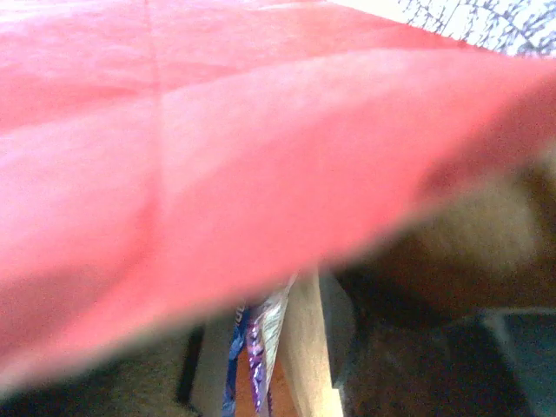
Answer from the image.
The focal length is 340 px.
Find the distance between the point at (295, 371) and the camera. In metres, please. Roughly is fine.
0.27
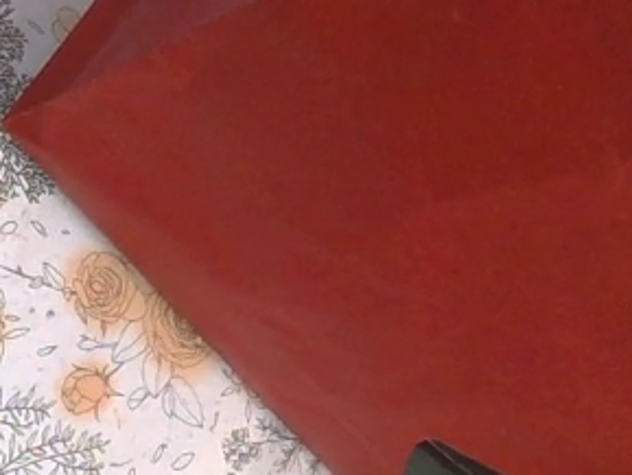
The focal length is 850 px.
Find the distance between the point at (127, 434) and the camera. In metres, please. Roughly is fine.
0.31
